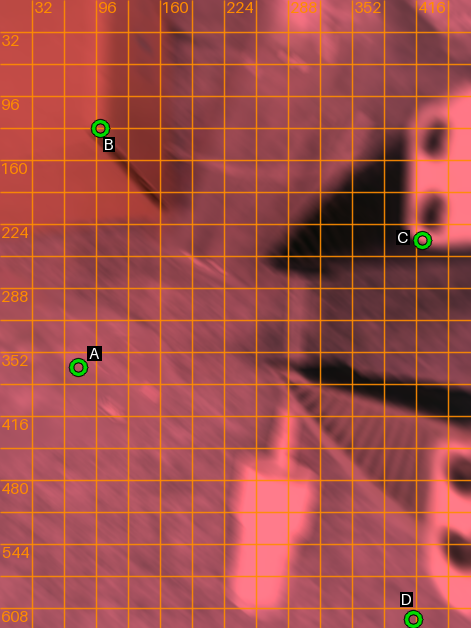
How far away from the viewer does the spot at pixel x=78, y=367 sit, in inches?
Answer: roughly 6.9 inches
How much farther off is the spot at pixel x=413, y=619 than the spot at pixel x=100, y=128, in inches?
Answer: roughly 1.2 inches
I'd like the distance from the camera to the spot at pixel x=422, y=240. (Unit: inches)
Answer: roughly 3.0 inches
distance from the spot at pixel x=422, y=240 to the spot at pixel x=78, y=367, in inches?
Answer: roughly 5.6 inches
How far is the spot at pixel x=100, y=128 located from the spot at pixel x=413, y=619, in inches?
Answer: roughly 7.3 inches
